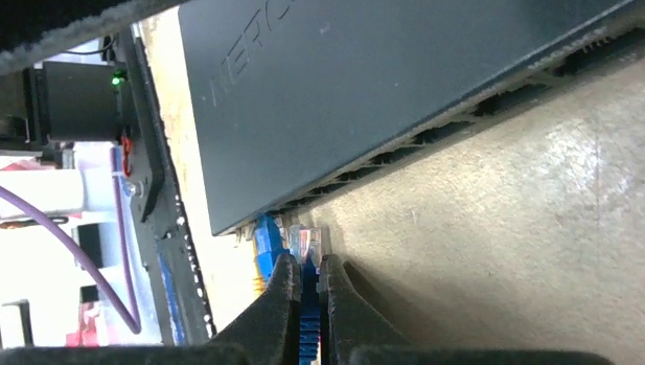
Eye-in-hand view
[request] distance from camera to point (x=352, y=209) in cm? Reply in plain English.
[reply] Approximately 14.3 cm.
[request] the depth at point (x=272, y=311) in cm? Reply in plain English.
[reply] 9.3 cm.
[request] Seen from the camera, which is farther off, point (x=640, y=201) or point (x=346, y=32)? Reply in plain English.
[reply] Looks like point (x=346, y=32).
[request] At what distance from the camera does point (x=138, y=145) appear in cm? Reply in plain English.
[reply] Maybe 35.2 cm.
